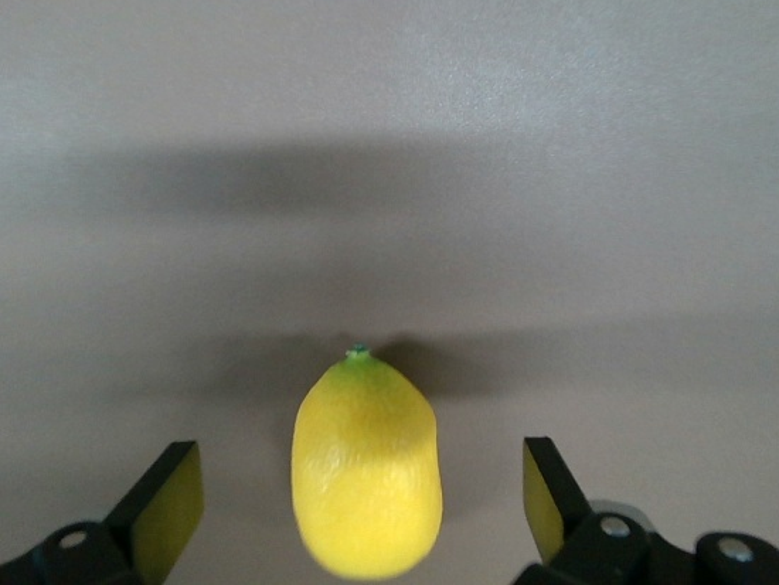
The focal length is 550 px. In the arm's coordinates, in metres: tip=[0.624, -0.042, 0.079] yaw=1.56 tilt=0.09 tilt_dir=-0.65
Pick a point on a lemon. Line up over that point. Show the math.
Lemon: pixel (366, 465)
Going straight down, the gripper lands at: (377, 378)
Error right in the picture ≈ -0.003 m
Error up in the picture ≈ -0.023 m
Picture right, in the arm's axes = (cos(yaw), sin(yaw)) = (cos(1.56), sin(1.56)) = (0.011, 1.000)
Picture up, in the arm's axes = (-sin(yaw), cos(yaw)) = (-1.000, 0.011)
Move = error right * picture right + error up * picture up = -0.003 * (0.011, 1.000) + (-0.023) * (-1.000, 0.011) = (0.023, -0.003) m
Target = tip + move = (0.624, -0.042) + (0.023, -0.003) = (0.647, -0.045) m
Length of the move = sqrt(0.023^2 + (-0.003)^2) = 0.023 m
Already lined up (within 0.02 m)? 0.023 >= 0.02, so no
